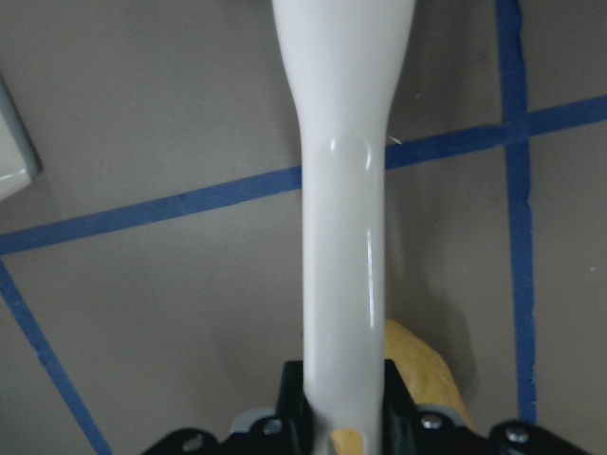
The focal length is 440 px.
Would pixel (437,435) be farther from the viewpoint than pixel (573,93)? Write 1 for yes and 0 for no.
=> 0
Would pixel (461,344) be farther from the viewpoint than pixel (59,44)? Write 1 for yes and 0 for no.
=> 1
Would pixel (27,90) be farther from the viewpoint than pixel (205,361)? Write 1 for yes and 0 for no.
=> 0
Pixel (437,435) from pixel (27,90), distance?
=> 18.7 cm
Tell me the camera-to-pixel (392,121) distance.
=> 17.4 cm
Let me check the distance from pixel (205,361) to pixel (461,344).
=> 12.9 cm
